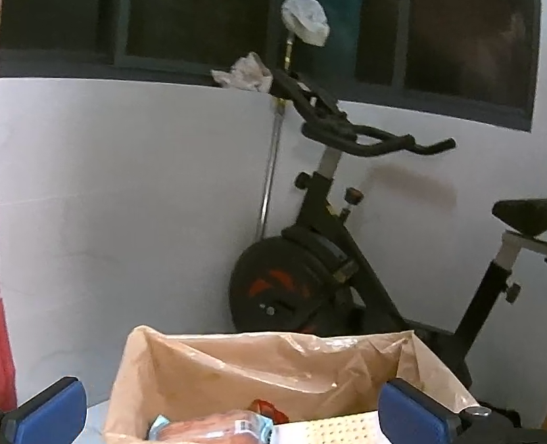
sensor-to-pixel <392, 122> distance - 1.54 metres
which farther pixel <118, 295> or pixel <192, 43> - pixel <192, 43>
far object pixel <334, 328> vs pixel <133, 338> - pixel <334, 328>
